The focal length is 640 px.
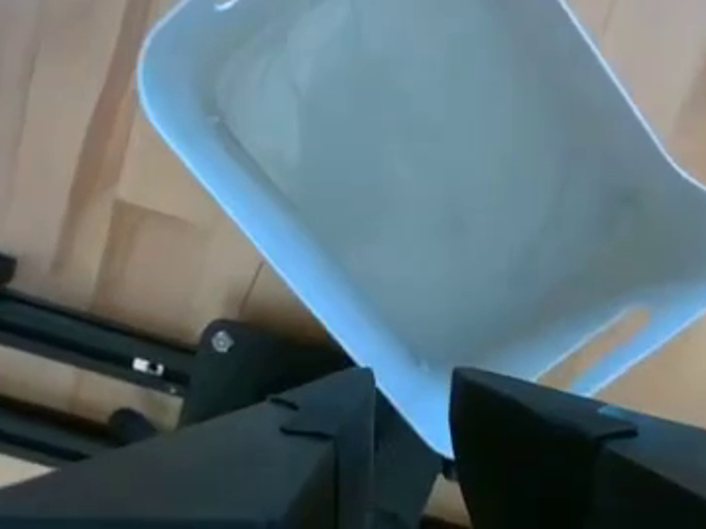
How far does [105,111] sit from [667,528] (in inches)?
11.45

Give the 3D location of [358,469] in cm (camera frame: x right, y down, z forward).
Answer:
(0.1, 2.3, 7.1)

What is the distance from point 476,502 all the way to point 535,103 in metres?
0.247

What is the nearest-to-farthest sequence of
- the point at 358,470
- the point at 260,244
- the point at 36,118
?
the point at 358,470 < the point at 260,244 < the point at 36,118

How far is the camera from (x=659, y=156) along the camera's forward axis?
0.255 m

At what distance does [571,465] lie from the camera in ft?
0.208

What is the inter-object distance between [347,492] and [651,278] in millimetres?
241

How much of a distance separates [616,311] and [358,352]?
0.376ft

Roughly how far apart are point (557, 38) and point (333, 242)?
12.9cm

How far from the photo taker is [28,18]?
0.922ft

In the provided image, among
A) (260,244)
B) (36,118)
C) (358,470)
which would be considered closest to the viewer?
(358,470)

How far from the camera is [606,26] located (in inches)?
11.59

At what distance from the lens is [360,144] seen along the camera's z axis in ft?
0.971

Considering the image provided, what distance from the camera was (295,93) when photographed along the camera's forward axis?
0.292 metres

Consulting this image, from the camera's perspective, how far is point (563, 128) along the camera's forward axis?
0.985ft

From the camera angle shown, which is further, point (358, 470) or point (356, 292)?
point (356, 292)

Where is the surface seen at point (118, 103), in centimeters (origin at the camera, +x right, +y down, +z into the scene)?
(-10.5, -7.2, 28.8)

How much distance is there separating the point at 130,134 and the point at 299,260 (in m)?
0.103

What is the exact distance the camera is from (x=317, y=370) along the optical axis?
287 millimetres

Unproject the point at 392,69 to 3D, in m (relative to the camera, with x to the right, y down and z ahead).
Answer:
(0.018, -0.088, 0.292)

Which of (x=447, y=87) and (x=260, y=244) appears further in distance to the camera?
(x=447, y=87)

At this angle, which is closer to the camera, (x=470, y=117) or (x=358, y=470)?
(x=358, y=470)

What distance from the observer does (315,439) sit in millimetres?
63
